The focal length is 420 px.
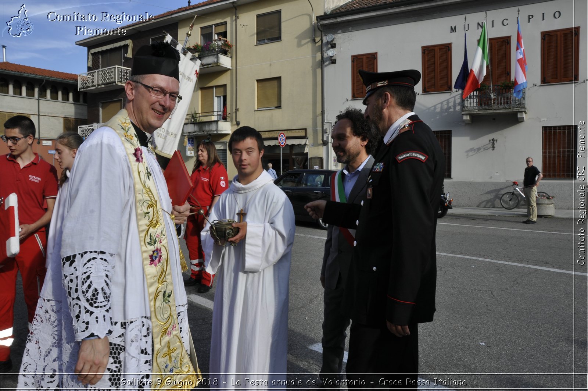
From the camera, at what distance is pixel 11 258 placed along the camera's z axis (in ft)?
11.9

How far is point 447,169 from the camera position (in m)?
18.7

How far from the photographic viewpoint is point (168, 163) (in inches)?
103

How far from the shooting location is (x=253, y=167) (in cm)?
305

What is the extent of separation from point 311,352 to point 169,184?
2.23 m

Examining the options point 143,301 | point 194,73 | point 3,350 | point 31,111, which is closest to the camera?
point 143,301

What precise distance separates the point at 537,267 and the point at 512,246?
6.35ft

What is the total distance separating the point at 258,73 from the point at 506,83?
12333 millimetres

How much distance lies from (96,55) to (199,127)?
11081mm

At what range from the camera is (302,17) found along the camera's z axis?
21.4 metres

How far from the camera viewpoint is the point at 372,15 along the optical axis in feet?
63.2

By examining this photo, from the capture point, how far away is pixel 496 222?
13.2 meters

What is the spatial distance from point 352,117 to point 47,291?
231 cm

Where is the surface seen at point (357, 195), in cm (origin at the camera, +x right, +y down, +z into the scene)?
(46, 0, 307)

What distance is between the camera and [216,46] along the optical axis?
76.8ft

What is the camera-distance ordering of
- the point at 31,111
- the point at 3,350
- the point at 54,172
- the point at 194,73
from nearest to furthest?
the point at 3,350
the point at 54,172
the point at 194,73
the point at 31,111

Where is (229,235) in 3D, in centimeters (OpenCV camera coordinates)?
(-42, 26, 274)

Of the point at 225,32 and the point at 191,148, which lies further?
the point at 225,32

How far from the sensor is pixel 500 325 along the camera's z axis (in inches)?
173

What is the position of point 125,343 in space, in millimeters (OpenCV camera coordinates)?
(-687, 604, 1702)

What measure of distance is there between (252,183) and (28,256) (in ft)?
7.41

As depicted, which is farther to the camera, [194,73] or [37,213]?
[194,73]

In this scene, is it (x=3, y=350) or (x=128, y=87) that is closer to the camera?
(x=128, y=87)
